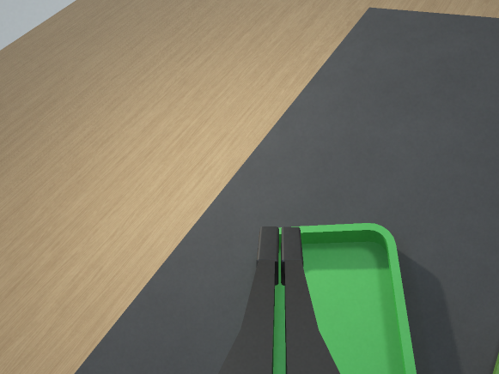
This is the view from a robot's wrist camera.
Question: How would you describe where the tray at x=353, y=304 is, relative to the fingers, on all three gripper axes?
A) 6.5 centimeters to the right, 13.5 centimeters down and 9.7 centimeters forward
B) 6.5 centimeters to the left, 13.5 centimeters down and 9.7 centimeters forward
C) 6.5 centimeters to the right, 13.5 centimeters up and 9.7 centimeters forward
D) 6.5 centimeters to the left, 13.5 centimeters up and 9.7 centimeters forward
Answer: A)

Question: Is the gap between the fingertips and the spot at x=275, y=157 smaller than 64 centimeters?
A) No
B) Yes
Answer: B)

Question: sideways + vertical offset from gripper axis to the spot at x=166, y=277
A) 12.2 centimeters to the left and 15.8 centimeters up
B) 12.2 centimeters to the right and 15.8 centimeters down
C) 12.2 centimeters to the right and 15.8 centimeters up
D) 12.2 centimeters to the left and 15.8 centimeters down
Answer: D)

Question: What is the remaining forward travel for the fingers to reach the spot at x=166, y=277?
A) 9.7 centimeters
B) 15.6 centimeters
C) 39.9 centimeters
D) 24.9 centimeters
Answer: B)

